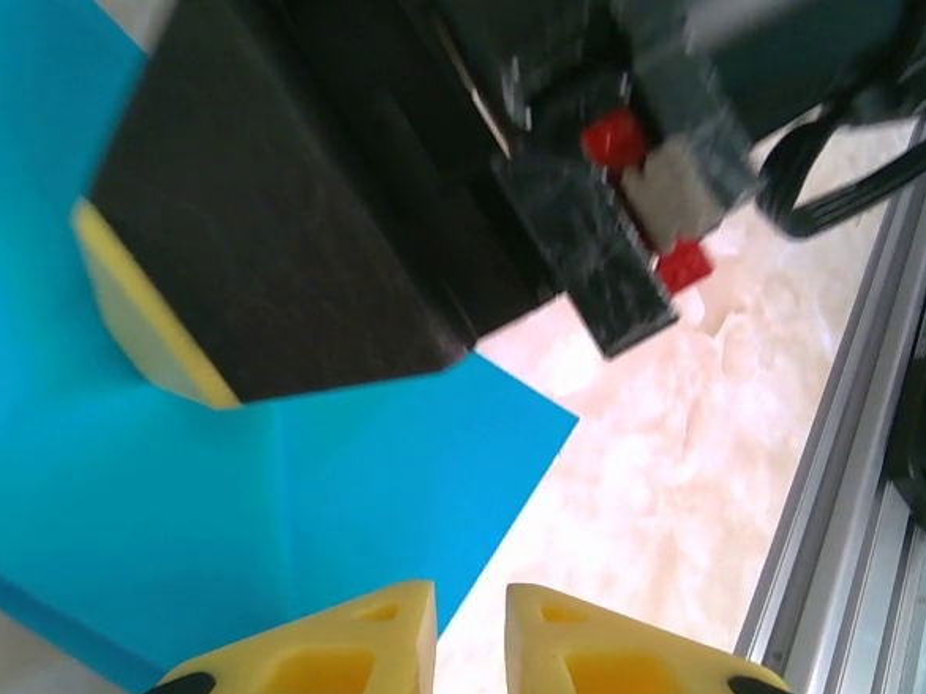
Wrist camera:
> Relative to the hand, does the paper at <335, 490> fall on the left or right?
left
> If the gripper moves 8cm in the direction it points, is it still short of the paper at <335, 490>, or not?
No.
